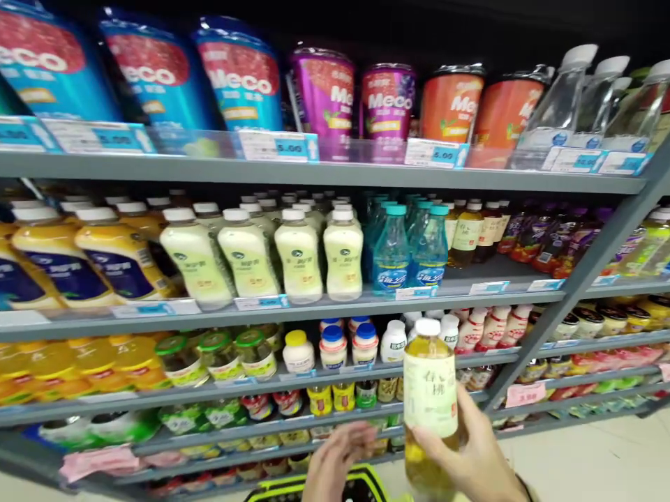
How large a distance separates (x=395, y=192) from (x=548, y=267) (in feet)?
1.494

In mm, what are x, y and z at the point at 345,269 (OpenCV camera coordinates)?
(21, 41, 368)

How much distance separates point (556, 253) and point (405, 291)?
16.24 inches

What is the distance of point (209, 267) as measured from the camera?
382 millimetres

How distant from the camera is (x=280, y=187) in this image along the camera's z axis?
637mm

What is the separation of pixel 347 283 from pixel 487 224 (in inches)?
14.96

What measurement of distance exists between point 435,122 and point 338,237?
24.4 cm

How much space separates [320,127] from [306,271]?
0.873 feet

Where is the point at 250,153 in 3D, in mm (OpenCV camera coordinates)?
(-90, -143, 269)

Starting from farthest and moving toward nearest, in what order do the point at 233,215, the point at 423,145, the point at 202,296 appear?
the point at 202,296 > the point at 233,215 > the point at 423,145

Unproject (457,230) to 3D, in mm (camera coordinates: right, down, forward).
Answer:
(279, -62, 461)

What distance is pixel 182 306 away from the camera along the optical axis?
1.335ft

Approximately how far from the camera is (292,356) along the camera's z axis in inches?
20.77

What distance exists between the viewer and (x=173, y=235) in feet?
1.169

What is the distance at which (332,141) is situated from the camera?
0.295 m

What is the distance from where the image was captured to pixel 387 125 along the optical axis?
0.281 meters

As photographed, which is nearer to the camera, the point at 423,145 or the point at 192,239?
the point at 423,145

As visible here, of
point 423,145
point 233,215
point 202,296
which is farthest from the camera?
point 202,296

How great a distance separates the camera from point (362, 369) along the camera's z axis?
53.4 cm

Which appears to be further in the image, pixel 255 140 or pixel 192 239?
pixel 192 239

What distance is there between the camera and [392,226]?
34.1 cm

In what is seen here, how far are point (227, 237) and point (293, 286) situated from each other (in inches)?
5.41

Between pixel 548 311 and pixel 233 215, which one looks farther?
pixel 548 311
